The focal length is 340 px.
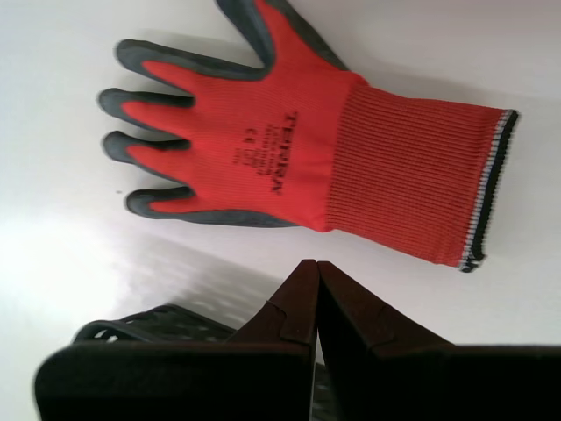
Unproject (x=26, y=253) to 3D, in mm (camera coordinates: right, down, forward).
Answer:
(-218, 35, 282)

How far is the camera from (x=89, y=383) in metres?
0.04

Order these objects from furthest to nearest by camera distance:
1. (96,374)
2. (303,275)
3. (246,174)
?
1. (246,174)
2. (303,275)
3. (96,374)

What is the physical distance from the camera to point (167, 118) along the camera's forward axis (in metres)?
0.20

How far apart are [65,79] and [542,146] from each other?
31.7 cm

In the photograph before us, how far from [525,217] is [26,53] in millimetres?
364

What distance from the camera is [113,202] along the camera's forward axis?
25.2 cm

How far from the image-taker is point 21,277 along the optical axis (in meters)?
0.29

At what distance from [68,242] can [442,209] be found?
0.888 feet

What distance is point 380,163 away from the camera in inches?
6.50

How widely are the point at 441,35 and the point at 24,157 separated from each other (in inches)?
12.40

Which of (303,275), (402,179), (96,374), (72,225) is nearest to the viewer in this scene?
(96,374)

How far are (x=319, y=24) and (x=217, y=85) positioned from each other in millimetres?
69

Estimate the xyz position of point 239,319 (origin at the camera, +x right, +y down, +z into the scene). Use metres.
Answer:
(-0.032, 0.073, 0.231)

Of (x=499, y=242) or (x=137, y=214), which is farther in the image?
(x=137, y=214)

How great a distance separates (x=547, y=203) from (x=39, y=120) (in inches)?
13.73

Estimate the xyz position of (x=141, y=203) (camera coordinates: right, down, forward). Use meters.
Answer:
(-0.094, -0.006, 0.220)

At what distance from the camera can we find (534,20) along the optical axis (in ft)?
0.54

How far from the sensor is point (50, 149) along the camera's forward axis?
266 millimetres

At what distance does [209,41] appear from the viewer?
0.713ft

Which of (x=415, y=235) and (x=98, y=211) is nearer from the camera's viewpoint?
(x=415, y=235)

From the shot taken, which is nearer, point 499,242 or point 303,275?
point 303,275

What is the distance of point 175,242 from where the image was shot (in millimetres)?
240
